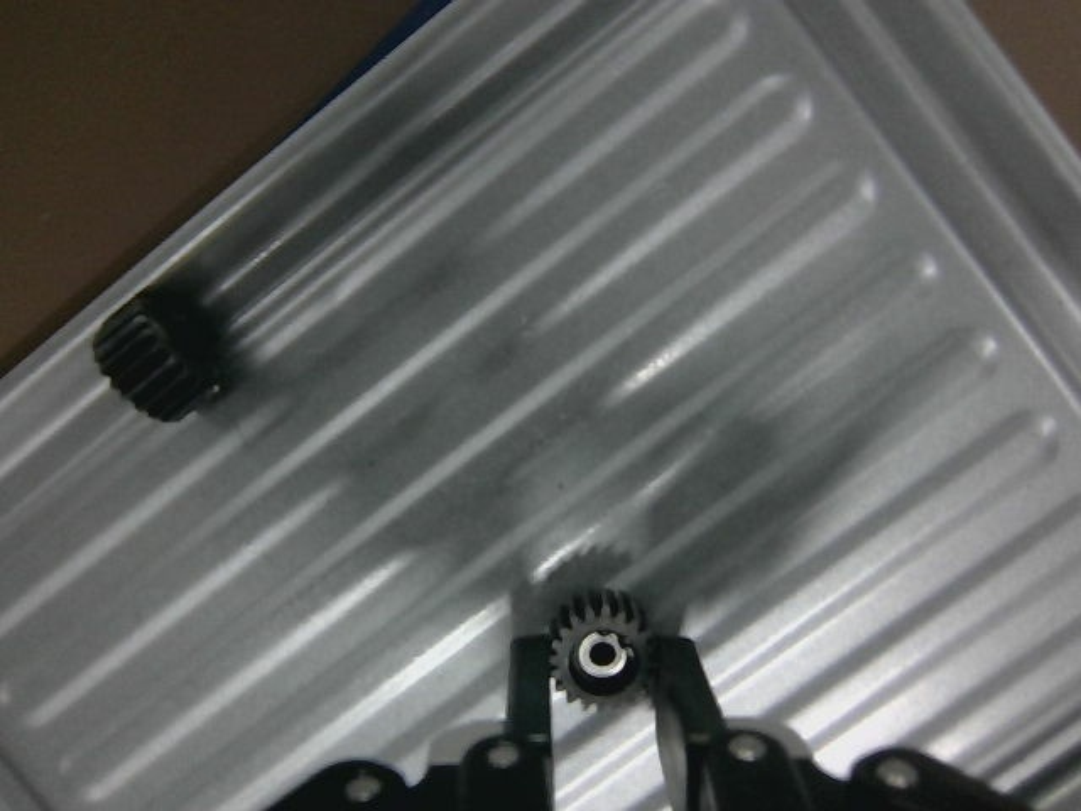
How wide does the black gear seen at x=598, y=632 measure, in centimeters? Digits only.

1.8

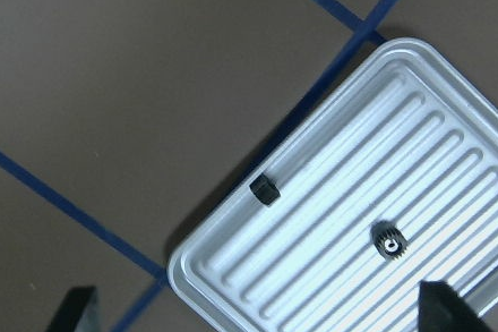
How wide does the small black toothed gear seen at x=388, y=239 measure, in centimeters? Digits only.

2.1

